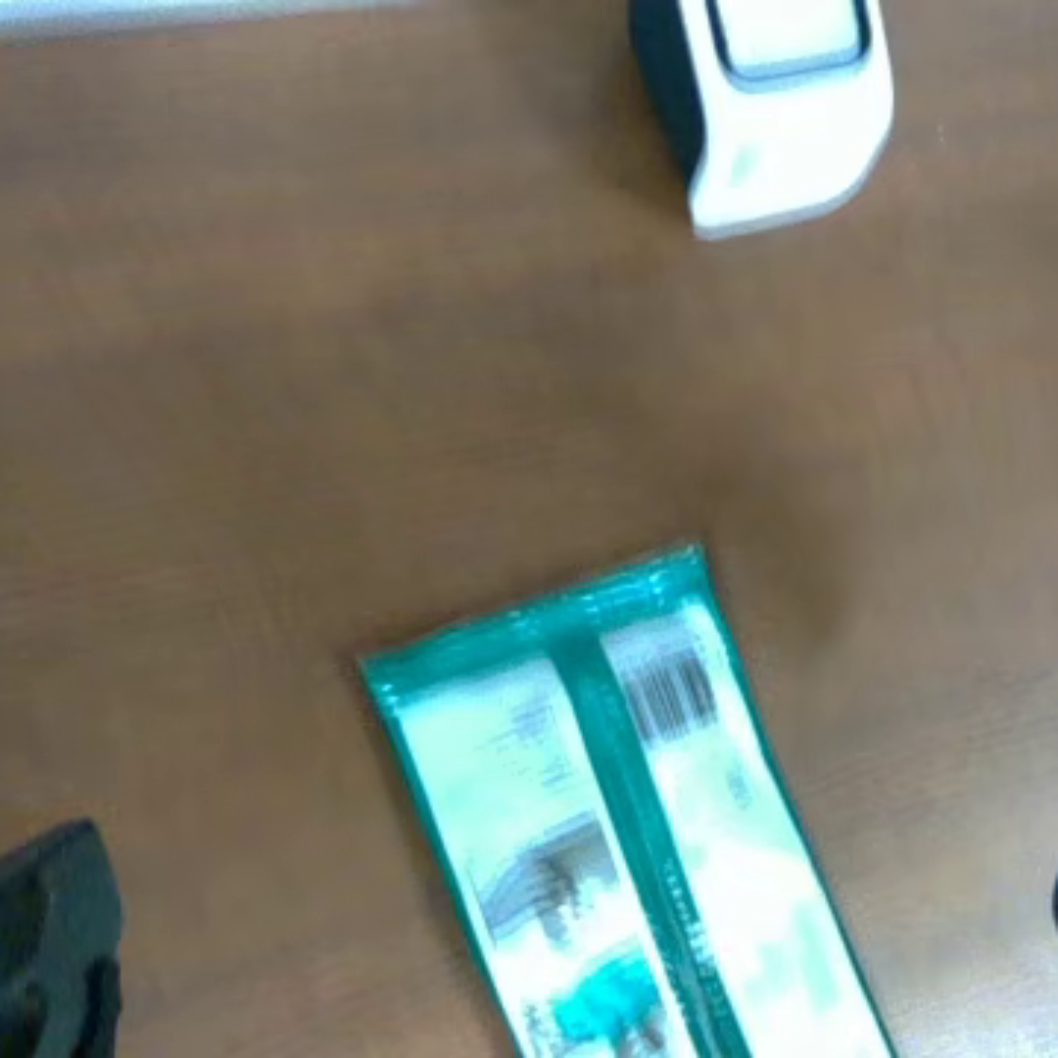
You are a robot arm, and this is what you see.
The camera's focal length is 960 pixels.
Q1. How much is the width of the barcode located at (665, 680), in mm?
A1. Approx. 34 mm.

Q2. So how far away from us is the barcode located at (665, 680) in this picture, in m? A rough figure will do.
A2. Approx. 0.37 m.

